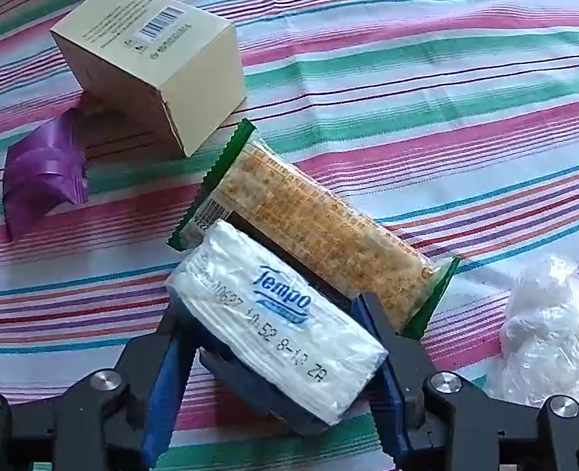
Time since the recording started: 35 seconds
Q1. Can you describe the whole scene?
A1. A dark gripper is holding a small white and blue Tempo pack above a striped cloth. A clear packet with green ends lies just behind it, with a pale box and a shiny purple wrapped item to the left. Some crumpled whitish plastic sits at the right edge.

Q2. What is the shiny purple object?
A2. It is a small item in a shiny purple wrapper.

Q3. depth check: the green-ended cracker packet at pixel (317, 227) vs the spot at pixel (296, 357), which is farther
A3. The green-ended cracker packet at pixel (317, 227).

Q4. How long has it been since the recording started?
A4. It has been 35 seconds since the recording started.

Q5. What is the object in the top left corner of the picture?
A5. A cream cardboard box

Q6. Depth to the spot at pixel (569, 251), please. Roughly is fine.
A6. 0.16 m.

